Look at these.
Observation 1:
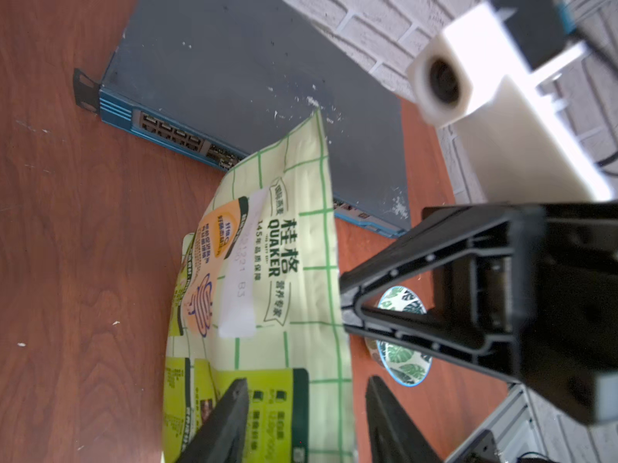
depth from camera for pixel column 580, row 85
The depth is 19.9 inches.
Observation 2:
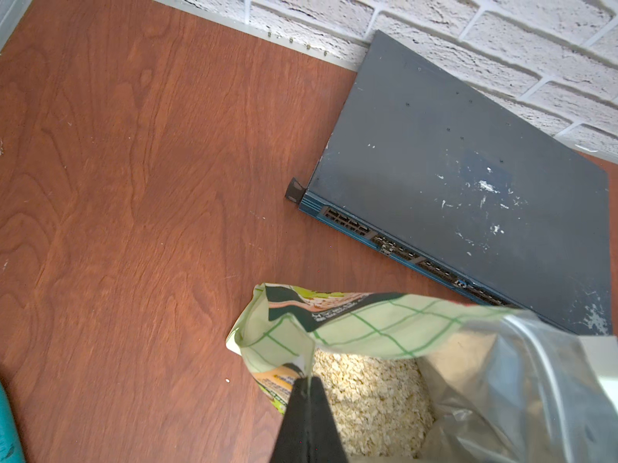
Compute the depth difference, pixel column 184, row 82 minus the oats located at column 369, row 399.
That's about 4.2 inches.
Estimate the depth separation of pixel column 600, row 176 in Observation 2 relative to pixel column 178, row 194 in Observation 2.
Pixel column 600, row 176 in Observation 2 sits 4.5 inches further back.
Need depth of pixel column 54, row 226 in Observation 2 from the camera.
Close to 10.3 inches.
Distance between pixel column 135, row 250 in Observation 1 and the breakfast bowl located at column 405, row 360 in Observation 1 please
~14.3 inches
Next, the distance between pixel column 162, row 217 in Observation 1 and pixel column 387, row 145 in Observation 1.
I get 14.8 inches.
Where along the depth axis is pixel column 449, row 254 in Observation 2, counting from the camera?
Close to 12.2 inches.
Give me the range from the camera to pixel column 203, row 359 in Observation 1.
5.7 inches or so.
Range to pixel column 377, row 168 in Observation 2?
Depth: 12.7 inches.
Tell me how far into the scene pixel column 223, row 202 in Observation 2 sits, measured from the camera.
Its depth is about 12.2 inches.
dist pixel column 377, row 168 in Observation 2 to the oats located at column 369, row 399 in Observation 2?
Straight line: 9.3 inches.
